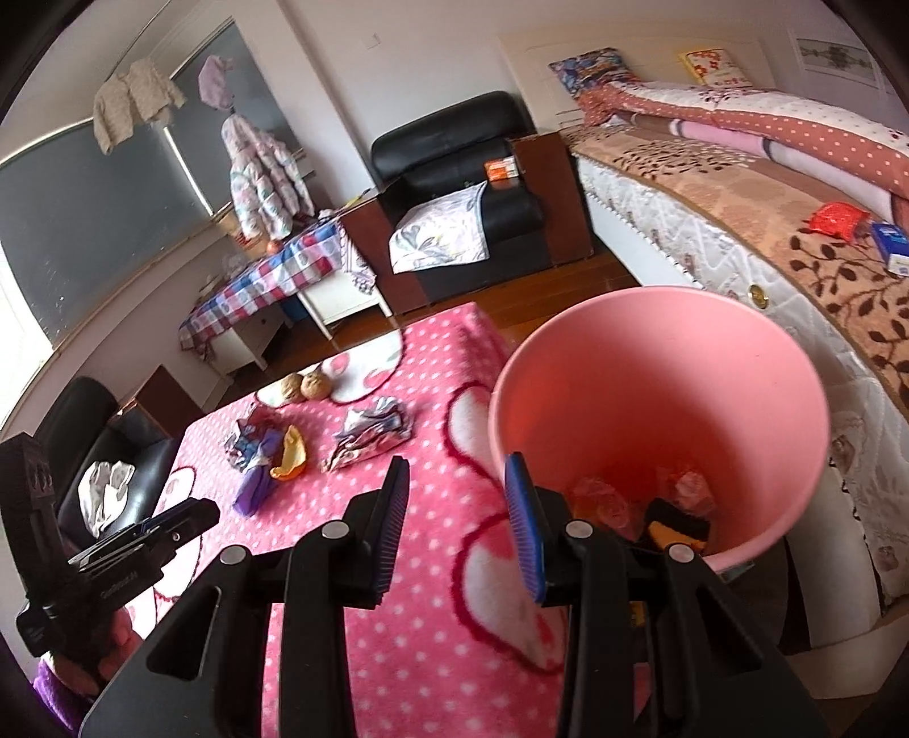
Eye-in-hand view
Prompt: What displacement of the pink bin near (653, 397), in camera-frame left/right, up/down and forward/back, would make it coincide with the crumpled wrapper near (372, 431)? (Unit: cm) Use signs: + is left and down and forward.
Response: (25.1, 2.4, -1.5)

Prompt: Does the crumpled wrapper come in wider than 3 centimeters? (Y/N)
Response: Y

